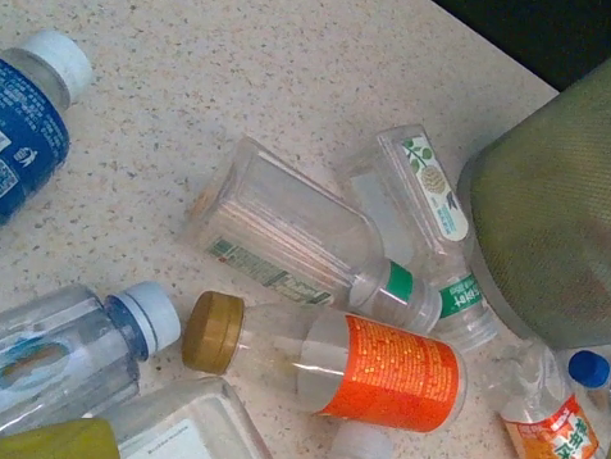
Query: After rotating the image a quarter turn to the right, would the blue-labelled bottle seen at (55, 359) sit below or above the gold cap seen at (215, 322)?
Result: Above.
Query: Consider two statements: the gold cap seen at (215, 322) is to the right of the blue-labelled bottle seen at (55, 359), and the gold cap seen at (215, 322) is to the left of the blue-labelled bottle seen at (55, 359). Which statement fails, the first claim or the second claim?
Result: The second claim.
